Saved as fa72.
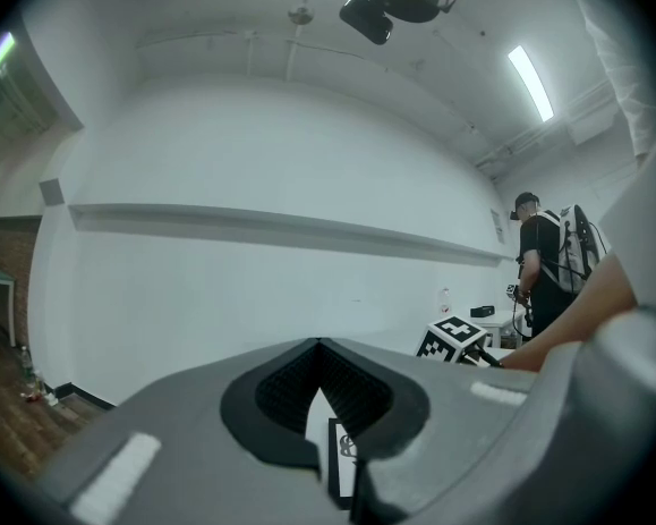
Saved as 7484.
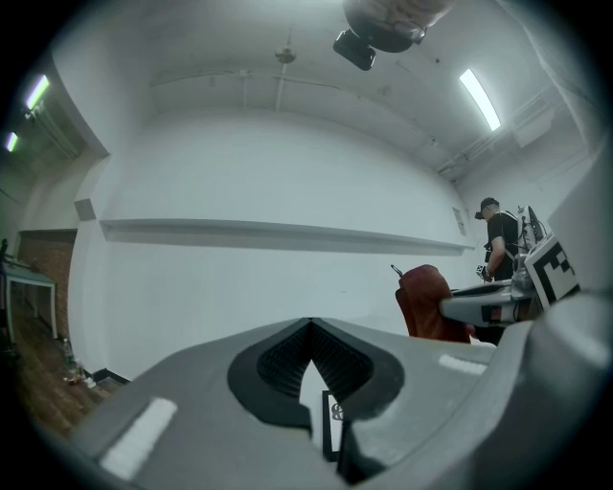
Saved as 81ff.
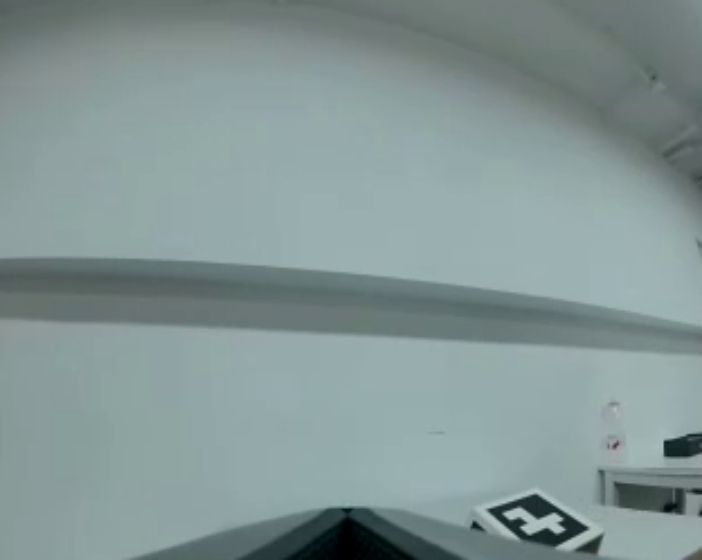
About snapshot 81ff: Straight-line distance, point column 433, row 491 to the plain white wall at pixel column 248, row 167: 120.7 centimetres.
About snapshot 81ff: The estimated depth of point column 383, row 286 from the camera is 108.9 centimetres.
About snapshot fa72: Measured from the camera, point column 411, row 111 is 149.5 centimetres away.
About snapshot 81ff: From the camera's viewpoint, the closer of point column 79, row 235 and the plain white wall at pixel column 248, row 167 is point column 79, row 235.
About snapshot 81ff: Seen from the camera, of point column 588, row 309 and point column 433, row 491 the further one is point column 588, row 309.
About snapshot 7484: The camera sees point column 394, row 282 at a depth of 124.8 centimetres.
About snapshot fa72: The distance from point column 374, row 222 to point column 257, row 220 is 75.0 centimetres.
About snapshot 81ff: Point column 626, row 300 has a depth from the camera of 139.1 centimetres.
